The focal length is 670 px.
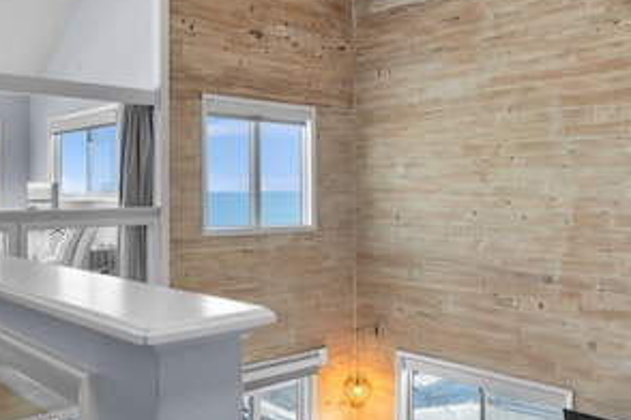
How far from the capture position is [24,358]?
0.92 m

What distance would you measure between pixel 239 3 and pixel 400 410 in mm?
3674

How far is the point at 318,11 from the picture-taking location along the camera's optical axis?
5900 mm

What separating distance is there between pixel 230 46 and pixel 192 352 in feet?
15.9

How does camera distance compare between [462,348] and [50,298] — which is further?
[462,348]

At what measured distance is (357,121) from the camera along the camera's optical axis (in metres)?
6.22

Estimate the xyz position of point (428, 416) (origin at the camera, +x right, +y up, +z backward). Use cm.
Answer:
(92, -174, -583)

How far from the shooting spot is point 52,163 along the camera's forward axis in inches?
282

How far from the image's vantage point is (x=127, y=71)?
5.36 metres

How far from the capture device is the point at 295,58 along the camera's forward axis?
5.73m

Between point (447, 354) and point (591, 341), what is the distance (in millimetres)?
1137

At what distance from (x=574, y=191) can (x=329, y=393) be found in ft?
8.83

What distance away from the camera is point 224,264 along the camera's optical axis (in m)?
5.25

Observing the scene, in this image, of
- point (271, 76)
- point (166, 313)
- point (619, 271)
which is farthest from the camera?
point (271, 76)

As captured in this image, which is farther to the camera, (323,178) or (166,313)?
(323,178)

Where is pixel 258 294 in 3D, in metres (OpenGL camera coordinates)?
(-0.48, -0.69, -5.48)

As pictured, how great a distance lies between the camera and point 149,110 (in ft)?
16.1

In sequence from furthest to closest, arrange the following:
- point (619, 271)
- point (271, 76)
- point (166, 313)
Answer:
point (271, 76) > point (619, 271) > point (166, 313)

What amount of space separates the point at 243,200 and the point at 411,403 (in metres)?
2.26

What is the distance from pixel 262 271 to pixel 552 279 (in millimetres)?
2179

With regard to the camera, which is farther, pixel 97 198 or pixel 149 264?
pixel 97 198

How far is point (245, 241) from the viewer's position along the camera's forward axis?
540 centimetres

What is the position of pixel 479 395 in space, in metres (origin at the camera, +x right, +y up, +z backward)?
(1.27, -1.46, -5.50)
